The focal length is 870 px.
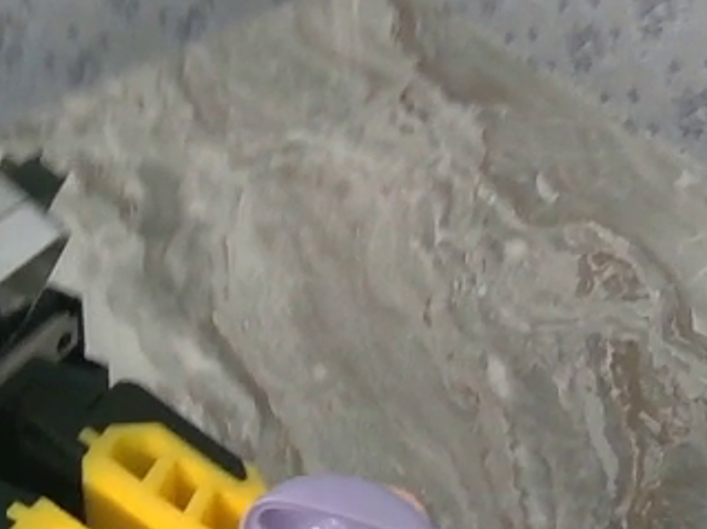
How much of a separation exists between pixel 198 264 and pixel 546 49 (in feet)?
1.220

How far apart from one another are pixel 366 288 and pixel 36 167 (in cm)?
42.7

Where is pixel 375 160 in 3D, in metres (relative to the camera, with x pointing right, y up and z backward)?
(0.018, 0.083, -0.688)

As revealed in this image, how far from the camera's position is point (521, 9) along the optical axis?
0.767 metres

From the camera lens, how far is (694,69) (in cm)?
64.6

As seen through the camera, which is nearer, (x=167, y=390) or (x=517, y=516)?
(x=517, y=516)

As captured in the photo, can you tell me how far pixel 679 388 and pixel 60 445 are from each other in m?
0.436

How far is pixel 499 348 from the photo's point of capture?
56.5 cm

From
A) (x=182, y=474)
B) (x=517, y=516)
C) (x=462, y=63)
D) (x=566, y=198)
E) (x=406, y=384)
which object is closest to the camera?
(x=182, y=474)

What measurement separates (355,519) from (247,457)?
0.340m

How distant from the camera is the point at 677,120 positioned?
2.244 ft

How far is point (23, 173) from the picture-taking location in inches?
7.01

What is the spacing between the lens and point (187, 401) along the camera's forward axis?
54.6 cm

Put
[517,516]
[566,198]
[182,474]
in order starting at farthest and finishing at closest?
[566,198] → [517,516] → [182,474]

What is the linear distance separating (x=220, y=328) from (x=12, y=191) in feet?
1.395

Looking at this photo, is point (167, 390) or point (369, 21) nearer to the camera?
point (167, 390)

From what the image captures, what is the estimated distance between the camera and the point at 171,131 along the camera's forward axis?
716 millimetres

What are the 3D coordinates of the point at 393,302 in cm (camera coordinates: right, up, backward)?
(2.8, -2.6, -59.3)

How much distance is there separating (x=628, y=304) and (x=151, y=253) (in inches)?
13.26

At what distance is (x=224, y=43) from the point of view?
79.8 cm

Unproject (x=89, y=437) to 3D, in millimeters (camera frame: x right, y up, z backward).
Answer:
(-60, -39, -203)

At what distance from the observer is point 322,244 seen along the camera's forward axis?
629mm

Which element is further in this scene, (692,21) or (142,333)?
(692,21)
